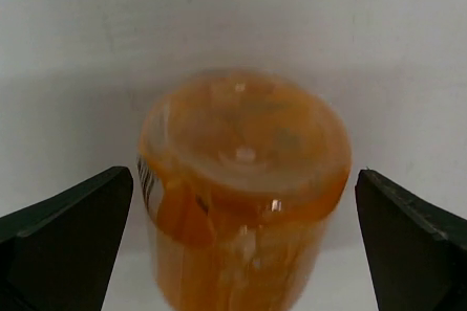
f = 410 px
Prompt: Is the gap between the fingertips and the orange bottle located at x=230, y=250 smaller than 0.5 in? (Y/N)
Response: N

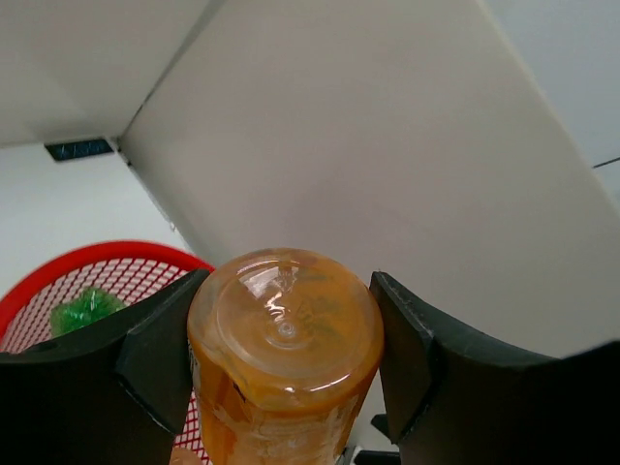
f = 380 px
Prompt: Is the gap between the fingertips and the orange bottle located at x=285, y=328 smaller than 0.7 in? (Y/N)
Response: N

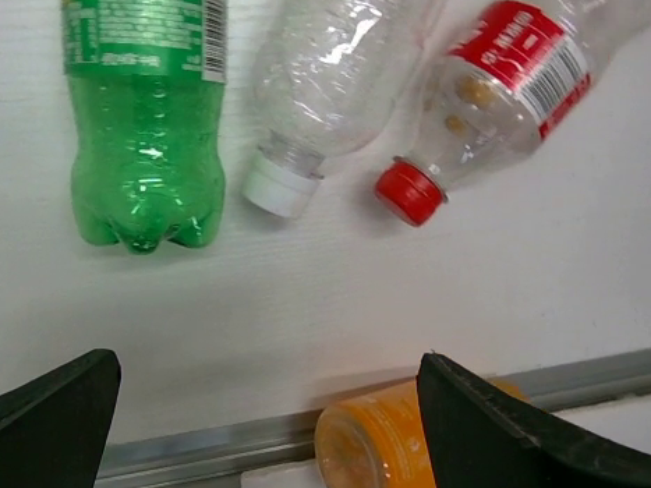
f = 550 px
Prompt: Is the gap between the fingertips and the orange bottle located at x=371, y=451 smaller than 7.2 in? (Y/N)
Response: Y

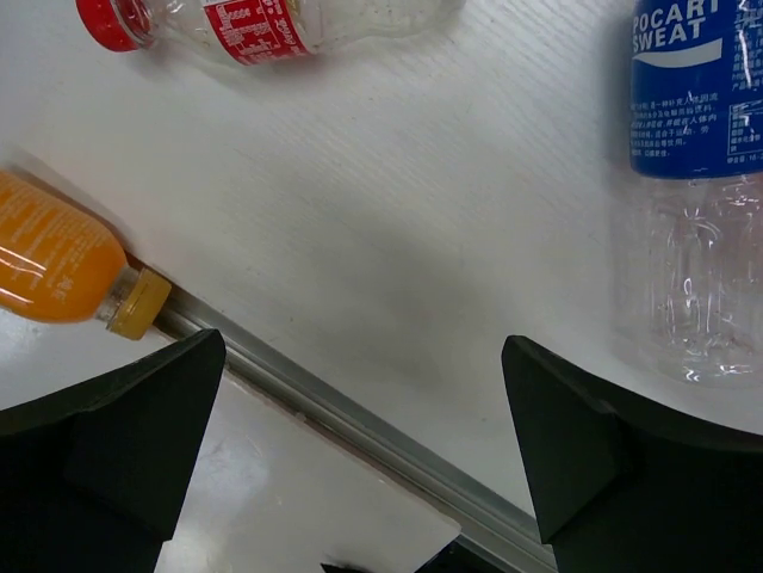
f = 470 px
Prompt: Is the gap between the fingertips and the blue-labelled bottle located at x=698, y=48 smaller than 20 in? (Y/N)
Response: Y

